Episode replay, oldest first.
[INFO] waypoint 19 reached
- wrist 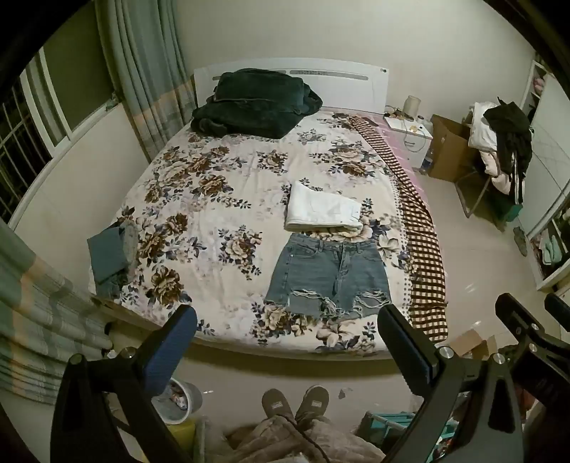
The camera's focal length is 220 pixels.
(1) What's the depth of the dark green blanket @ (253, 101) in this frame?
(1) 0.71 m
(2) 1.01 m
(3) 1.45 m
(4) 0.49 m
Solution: (3)
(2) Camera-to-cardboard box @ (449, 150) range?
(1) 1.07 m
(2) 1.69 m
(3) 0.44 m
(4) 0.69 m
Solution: (2)
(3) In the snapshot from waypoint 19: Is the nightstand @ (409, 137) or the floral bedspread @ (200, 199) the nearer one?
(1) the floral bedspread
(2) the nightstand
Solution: (1)
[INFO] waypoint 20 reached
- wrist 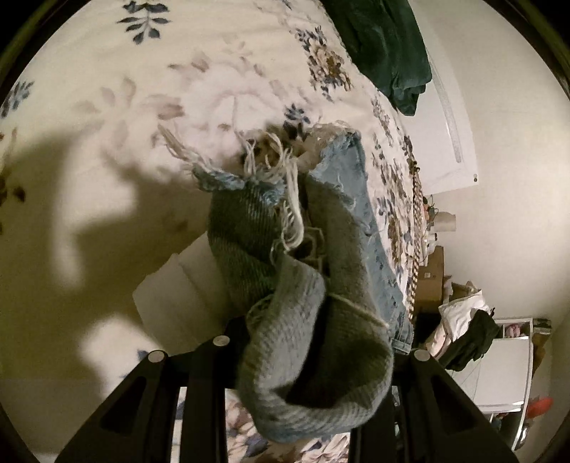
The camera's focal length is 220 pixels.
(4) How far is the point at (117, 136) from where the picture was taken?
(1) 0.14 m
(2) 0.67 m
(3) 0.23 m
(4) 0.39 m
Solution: (1)
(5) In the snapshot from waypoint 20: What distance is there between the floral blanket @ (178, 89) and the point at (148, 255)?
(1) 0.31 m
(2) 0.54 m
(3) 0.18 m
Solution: (3)
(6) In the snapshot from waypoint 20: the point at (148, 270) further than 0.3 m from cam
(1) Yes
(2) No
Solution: (2)
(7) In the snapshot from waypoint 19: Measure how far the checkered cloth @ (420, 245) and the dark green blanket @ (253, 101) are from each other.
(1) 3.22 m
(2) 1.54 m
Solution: (2)
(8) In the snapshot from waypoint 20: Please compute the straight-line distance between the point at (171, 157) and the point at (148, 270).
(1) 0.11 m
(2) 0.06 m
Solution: (1)
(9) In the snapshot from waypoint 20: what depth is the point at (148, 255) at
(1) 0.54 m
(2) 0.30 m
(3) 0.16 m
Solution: (3)
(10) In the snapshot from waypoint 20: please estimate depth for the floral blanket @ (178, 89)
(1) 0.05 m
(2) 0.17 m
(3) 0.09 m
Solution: (2)
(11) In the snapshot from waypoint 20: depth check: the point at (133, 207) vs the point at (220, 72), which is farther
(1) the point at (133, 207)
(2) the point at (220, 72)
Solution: (2)
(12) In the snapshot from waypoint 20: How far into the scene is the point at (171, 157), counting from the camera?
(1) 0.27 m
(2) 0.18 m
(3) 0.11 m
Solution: (2)
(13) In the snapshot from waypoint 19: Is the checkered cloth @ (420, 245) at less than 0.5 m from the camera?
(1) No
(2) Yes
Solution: (1)
